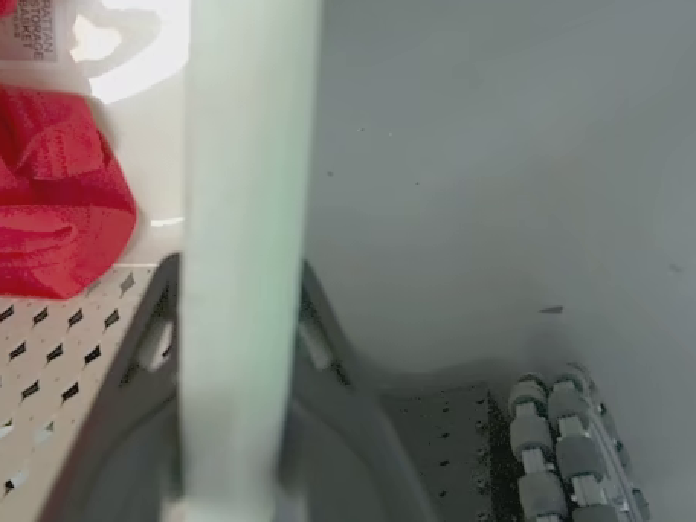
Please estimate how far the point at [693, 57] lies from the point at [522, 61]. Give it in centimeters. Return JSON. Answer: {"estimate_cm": 9.0}
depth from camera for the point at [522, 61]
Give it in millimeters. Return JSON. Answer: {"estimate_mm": 458}
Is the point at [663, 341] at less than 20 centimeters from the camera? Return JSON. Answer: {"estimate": false}
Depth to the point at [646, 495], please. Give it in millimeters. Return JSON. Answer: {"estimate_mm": 611}
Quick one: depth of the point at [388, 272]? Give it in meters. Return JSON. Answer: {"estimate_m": 0.536}
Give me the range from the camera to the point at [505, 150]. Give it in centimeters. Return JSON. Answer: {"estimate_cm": 48.5}
